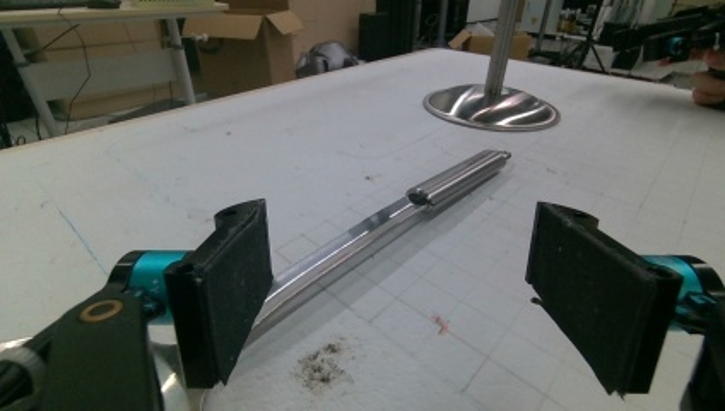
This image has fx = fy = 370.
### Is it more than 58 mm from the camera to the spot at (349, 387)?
Yes

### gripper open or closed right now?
The gripper is open, with a wide gap between its two black jaws.

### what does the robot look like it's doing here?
It looks like it's about to pick up a shiny metal utensil from the table, though the photo alone doesn't confirm that.

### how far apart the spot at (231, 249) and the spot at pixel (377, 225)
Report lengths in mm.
146 mm

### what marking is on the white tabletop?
It has a faint grid of thin lines, plus a few stray coloured marks and a dark smudge.

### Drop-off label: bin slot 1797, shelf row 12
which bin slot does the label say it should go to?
The label says bin slot 1797.

